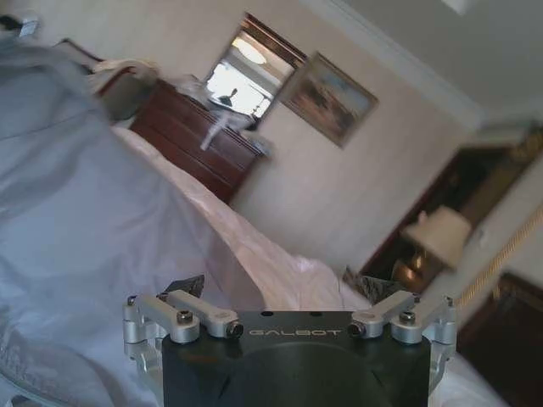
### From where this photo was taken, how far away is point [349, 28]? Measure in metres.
3.320 m

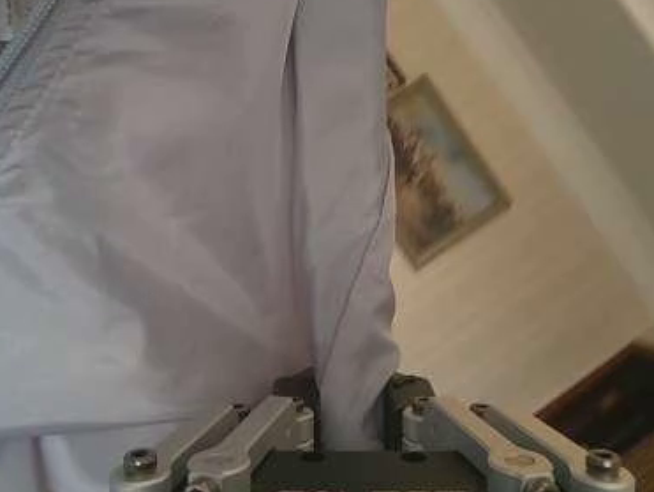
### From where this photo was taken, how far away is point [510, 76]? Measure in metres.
3.641 m

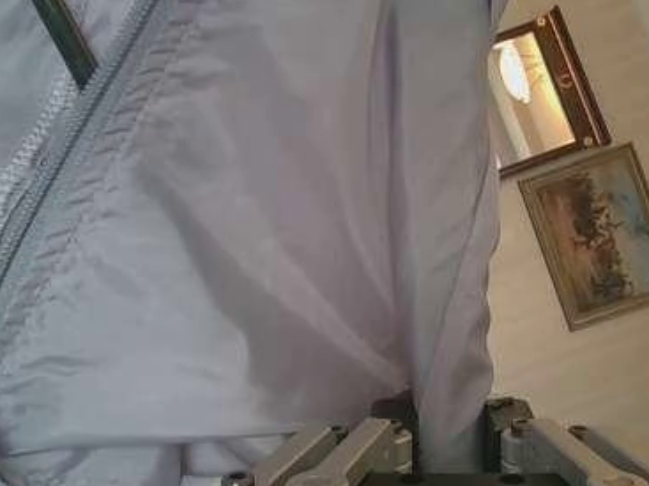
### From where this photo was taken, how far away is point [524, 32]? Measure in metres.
3.464 m

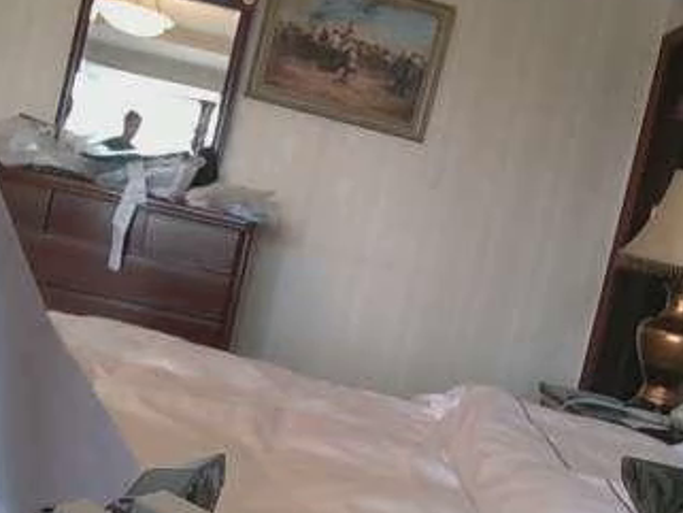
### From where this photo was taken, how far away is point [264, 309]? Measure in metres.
3.753 m

